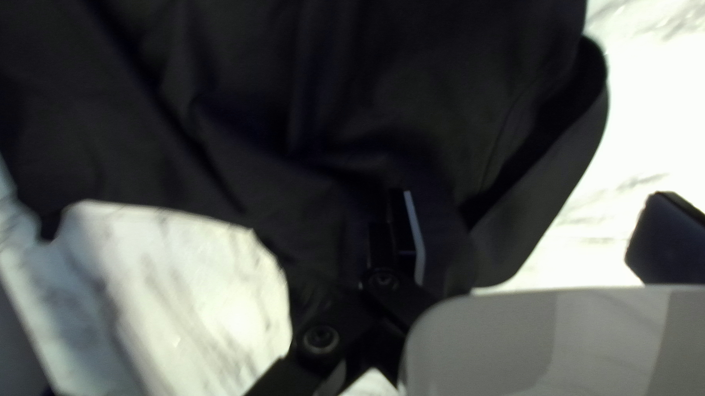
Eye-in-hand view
> The dark shirt @ (411, 88) — depth in centimetres? Format: JSON
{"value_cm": 24.0}
> Tell me if the point at (581, 310) is farther away than the point at (234, 374). Format: JSON
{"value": false}
> From the camera's point of view, is the point at (572, 94) or the point at (210, 180) farther away? Format: JSON
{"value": "point at (210, 180)"}
> In terms of distance to the camera, which is greater: the point at (131, 333) or the point at (261, 119)? Format: JSON
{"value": "point at (131, 333)"}
> Could you tell me how far apart the dark shirt @ (411, 88) and the point at (261, 119) really are in centimetres? Format: JSON
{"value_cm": 11.6}
